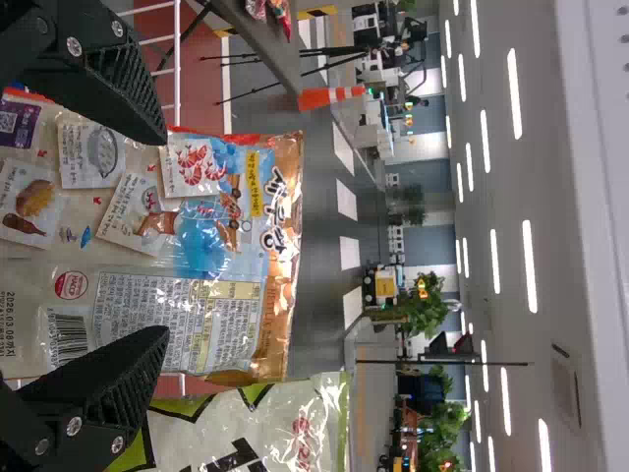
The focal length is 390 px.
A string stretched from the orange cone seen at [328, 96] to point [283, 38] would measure 276 centimeters.
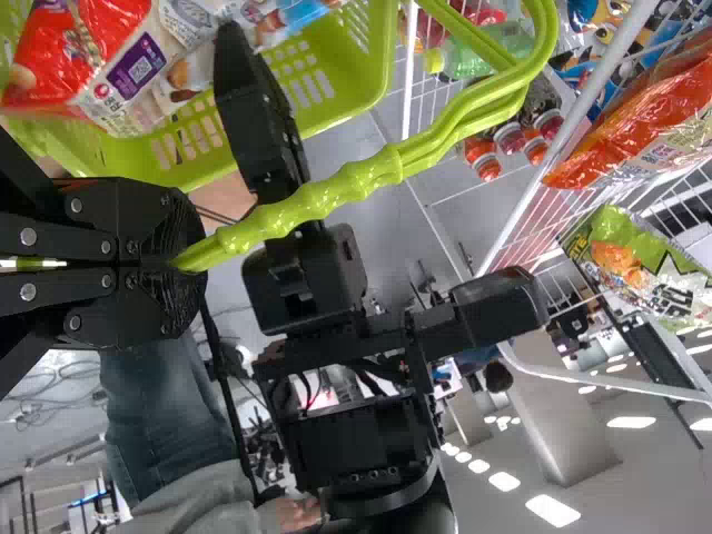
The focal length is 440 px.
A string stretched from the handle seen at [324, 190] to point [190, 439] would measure 104 centimeters.
